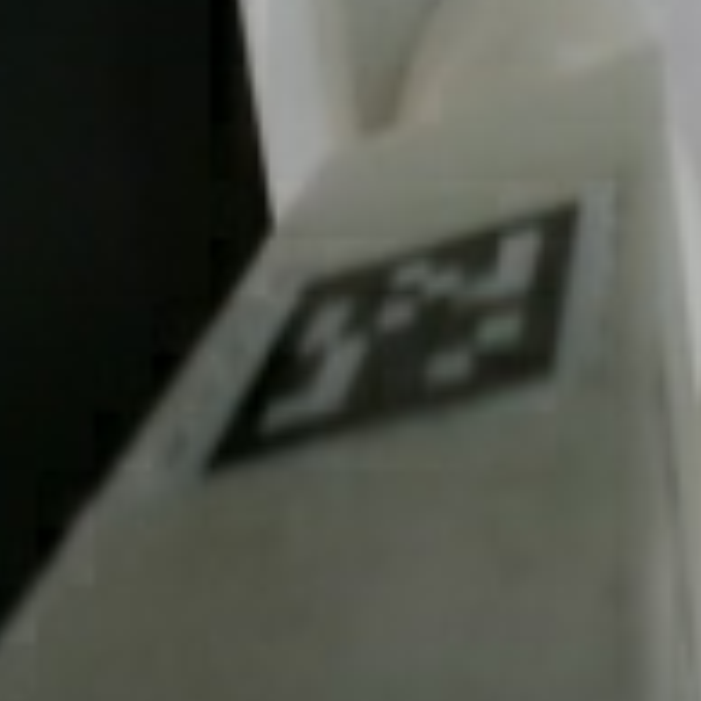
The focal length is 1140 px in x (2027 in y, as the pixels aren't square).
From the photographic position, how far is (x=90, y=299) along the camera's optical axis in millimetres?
143

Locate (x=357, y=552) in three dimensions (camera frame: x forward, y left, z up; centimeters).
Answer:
(5.1, 0.0, -0.5)

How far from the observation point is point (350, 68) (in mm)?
133

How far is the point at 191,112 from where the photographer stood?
0.449 ft

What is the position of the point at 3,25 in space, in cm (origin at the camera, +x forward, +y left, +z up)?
(13.6, 4.0, 2.1)

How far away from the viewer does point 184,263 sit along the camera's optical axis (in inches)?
5.57

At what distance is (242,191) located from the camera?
0.457 feet

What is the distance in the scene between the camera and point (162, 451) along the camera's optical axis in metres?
0.063

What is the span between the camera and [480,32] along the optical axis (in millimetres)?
124

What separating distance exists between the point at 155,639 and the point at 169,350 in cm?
9.3

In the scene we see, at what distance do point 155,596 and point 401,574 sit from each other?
1.2 centimetres

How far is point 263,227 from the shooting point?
0.461 ft

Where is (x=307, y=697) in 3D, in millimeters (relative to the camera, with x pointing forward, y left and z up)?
(46, 2, -8)

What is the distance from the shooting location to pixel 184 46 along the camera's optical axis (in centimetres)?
13.5
